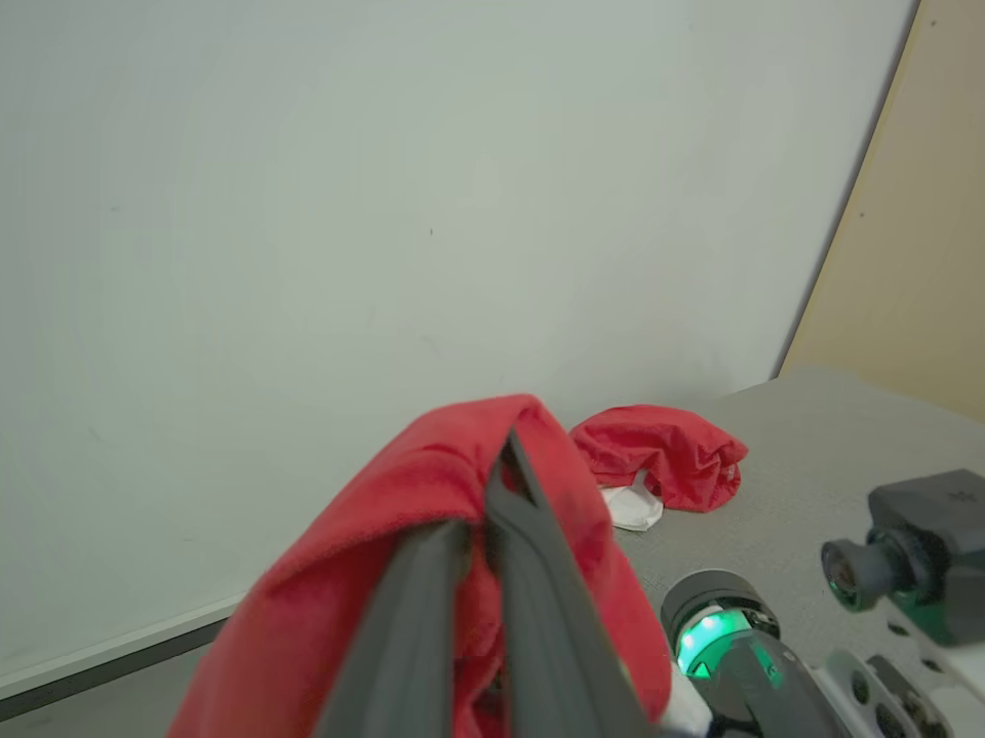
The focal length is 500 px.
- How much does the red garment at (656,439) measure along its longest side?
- 20.4 cm.
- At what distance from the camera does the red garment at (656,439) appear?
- 58.1 cm.
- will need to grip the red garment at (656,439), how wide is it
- 9.7 cm.
